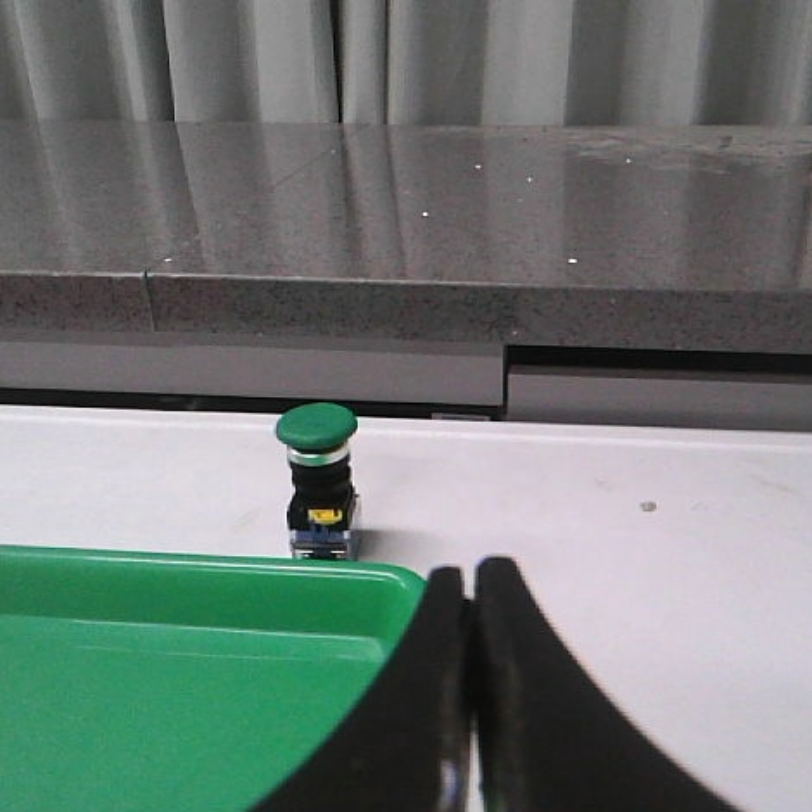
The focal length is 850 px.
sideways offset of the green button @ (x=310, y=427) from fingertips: left by 0.08 metres
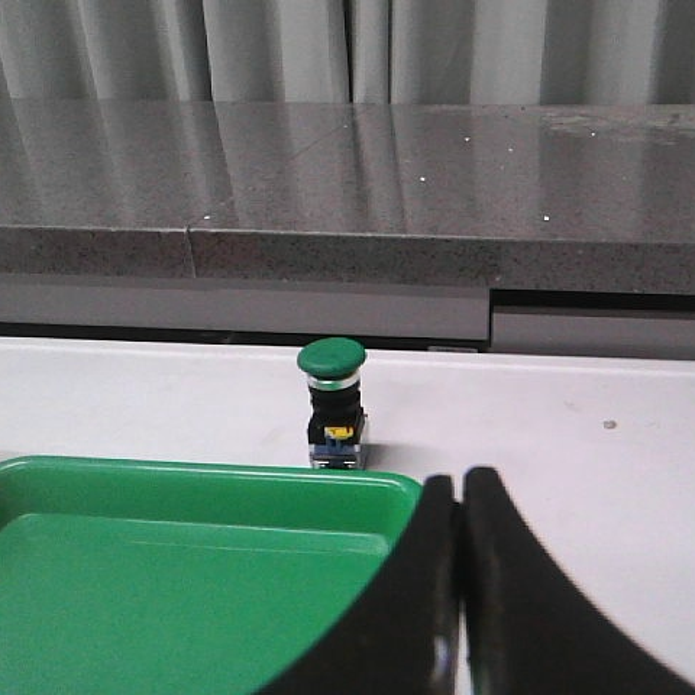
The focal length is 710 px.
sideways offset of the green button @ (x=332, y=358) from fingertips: left by 0.07 metres
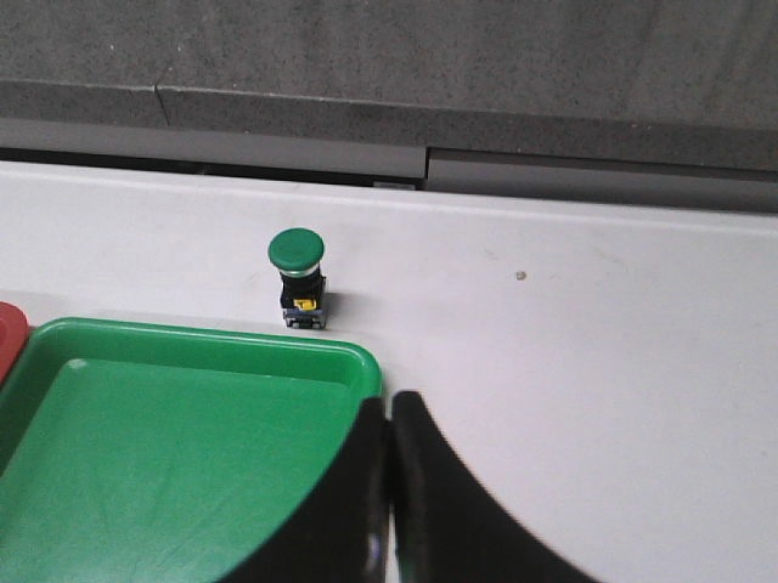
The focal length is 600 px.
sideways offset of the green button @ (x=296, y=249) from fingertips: left by 0.07 metres
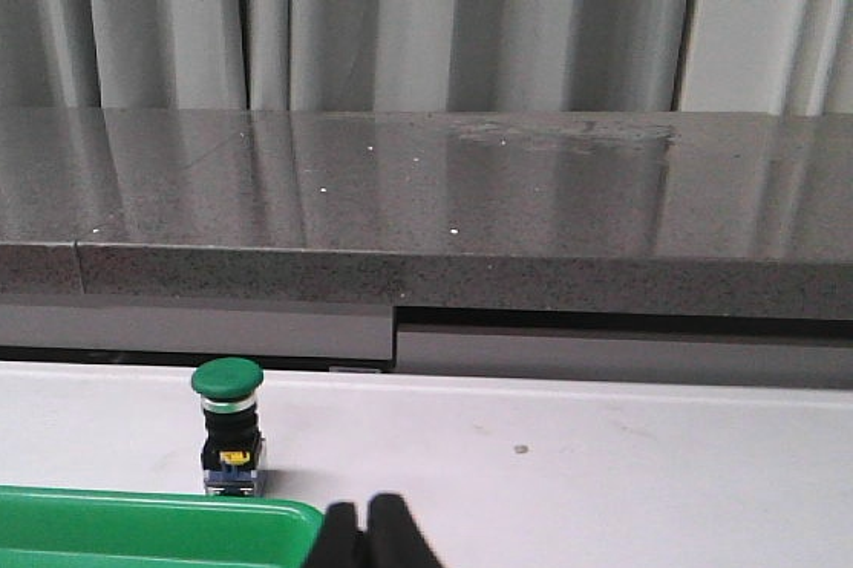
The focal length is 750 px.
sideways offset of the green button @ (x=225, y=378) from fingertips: left by 0.07 metres
